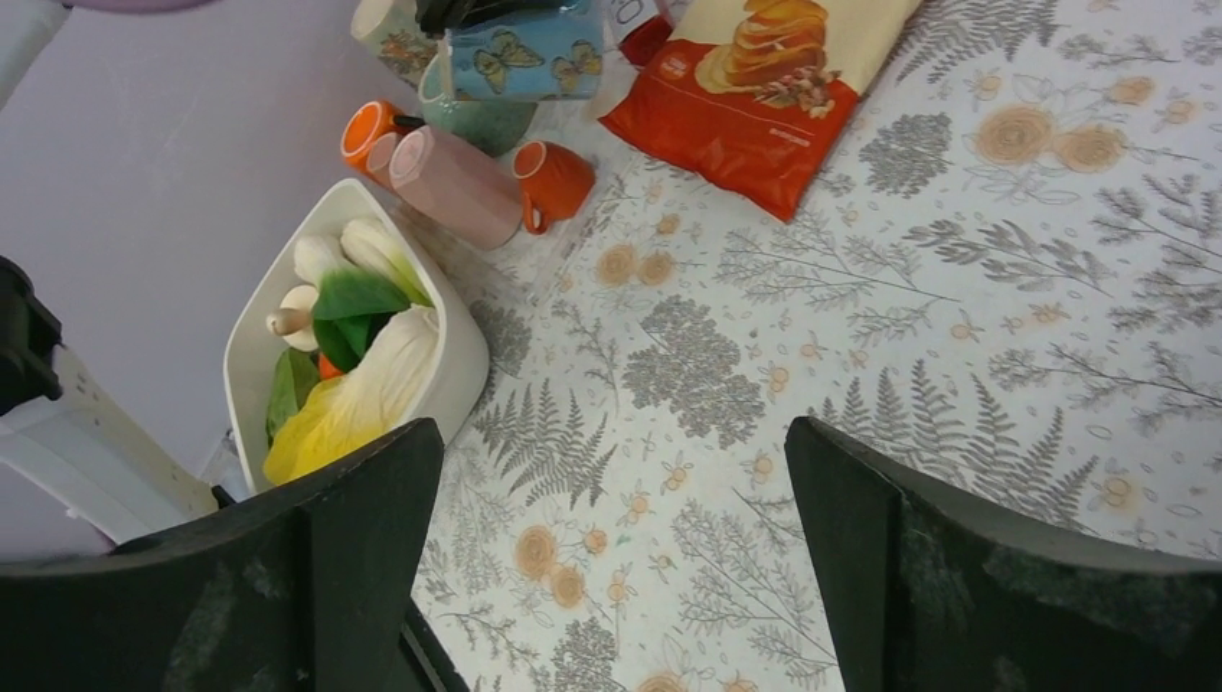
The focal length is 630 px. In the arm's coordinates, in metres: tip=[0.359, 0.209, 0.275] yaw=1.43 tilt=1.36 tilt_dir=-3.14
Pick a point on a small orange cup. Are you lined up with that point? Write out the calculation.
Small orange cup: at (555, 175)
Spot straight below the gripper: (873, 553)
Error right in the image ≈ -0.198 m
Error up in the image ≈ 0.323 m
Image right, in the arm's axes = (cos(yaw), sin(yaw)) = (cos(1.43), sin(1.43)) = (0.140, 0.990)
Image up, in the arm's axes = (-sin(yaw), cos(yaw)) = (-0.990, 0.140)
Move = error right × image right + error up × image up = -0.198 × (0.140, 0.990) + 0.323 × (-0.990, 0.140) = (-0.347, -0.151) m
New position = tip + move = (0.359, 0.209) + (-0.347, -0.151) = (0.012, 0.058) m
Length of the move = √((-0.347)² + (-0.151)²) = 0.378 m
Lined up (within 0.02 m)? 0.378 ≥ 0.02, so no
